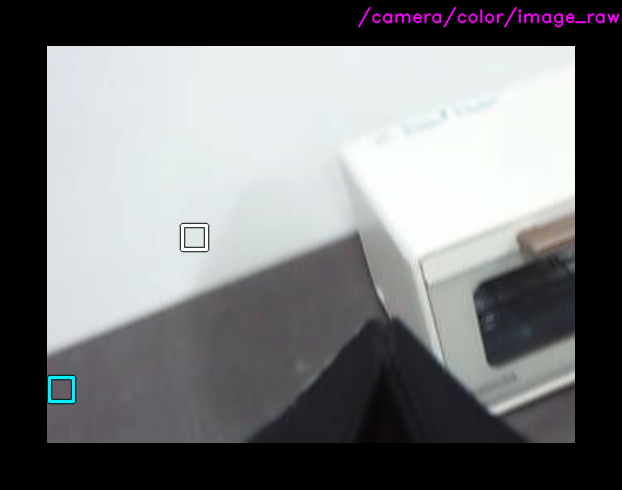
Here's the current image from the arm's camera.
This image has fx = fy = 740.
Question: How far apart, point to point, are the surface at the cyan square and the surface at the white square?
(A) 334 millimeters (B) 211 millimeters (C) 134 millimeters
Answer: (B)

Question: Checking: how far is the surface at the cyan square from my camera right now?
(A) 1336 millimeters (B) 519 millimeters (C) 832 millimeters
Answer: (C)

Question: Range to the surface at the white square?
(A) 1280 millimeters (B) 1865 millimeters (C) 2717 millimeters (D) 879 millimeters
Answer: (D)

